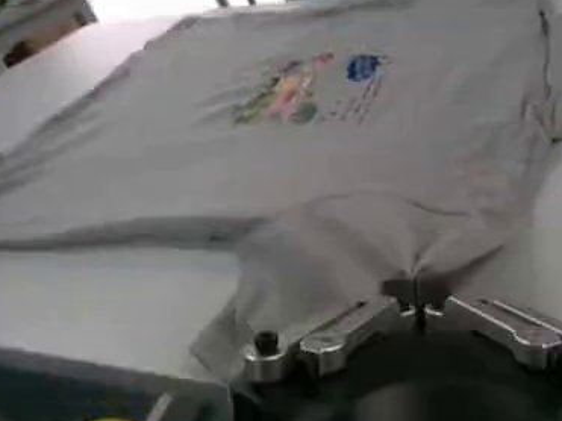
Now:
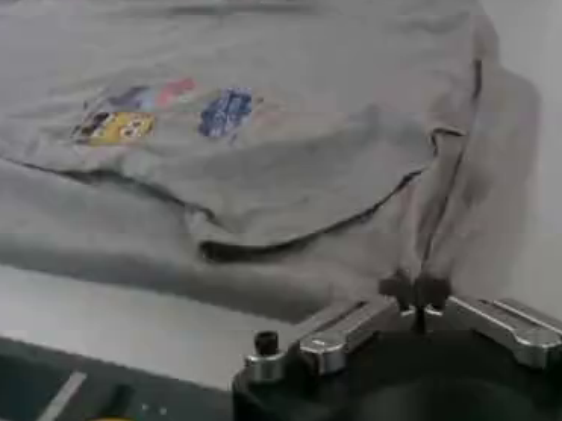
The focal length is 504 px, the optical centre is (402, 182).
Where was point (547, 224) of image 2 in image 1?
[561, 227]
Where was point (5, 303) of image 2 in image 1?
[93, 332]
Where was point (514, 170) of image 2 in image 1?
[528, 182]
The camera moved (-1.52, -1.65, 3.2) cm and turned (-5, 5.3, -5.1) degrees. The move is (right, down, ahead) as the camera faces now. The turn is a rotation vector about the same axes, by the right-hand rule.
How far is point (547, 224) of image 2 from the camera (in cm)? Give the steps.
Match in image 1: (561, 227)
Lens distortion: small
Corrected for the turn = (561, 227) rotated by (5, -5.3, 5.1) degrees = (508, 194)
Parallax in x = 508 - 547 = -39 px
Pixels from centre = 508 - 402 = 106 px
Depth = (focal length × move right - pixels from centre × move ahead) / parallax = (504 × (-1.52) - 106 × 3.2) / (-39) = (-766.08 - 339.2) / (-39) = -1105.28 / (-39) = 28.3 cm
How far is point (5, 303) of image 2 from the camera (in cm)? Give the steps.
Match in image 1: (93, 332)
Lens distortion: too large to triangulate
Estimated depth ≈ 26.8 cm
